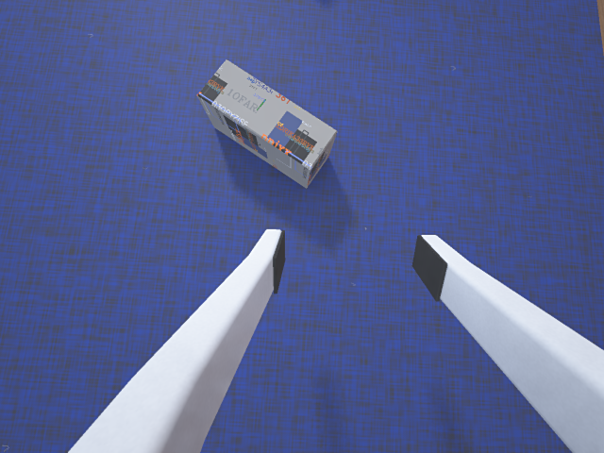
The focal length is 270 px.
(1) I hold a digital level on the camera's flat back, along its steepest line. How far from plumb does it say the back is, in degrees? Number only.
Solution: 81
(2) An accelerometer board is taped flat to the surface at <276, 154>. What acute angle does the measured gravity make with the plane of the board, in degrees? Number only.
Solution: 0
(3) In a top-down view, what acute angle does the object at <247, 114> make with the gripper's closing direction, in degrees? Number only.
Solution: 32
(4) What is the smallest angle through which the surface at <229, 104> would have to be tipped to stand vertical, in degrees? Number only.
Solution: 90
